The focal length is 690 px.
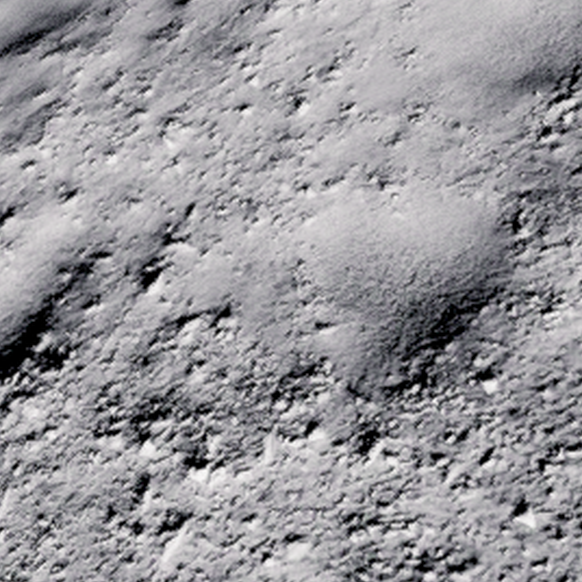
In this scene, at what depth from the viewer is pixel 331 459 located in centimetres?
316

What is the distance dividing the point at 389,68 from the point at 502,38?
57 cm

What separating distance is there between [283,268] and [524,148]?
1.27 meters

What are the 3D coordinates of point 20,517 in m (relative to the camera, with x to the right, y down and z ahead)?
(-1.35, 1.13, 3.35)

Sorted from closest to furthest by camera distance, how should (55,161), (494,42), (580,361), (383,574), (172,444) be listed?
(383,574) → (580,361) → (172,444) → (494,42) → (55,161)

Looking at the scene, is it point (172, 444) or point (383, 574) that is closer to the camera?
point (383, 574)

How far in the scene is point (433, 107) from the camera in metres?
3.85

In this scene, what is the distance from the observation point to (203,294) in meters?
3.67

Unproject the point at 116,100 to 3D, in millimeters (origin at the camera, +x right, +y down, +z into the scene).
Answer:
(-1201, -1306, 4536)

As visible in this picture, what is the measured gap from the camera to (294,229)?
3.72 meters

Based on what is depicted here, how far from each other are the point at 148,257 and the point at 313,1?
6.55ft

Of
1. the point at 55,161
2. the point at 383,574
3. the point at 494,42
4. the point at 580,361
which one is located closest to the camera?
the point at 383,574

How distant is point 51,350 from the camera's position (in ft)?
12.3

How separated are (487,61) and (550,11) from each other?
1.36 ft

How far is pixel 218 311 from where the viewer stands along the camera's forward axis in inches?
142

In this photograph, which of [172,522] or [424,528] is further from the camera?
[172,522]

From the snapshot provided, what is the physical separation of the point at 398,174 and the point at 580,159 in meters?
0.79

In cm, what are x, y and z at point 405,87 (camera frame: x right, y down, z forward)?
(58, -112, 395)

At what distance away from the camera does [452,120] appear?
378 cm

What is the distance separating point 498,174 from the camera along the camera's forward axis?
358 cm

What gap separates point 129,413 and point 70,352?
0.54 meters

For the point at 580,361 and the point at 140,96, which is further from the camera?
the point at 140,96

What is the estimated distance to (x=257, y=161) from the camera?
157 inches
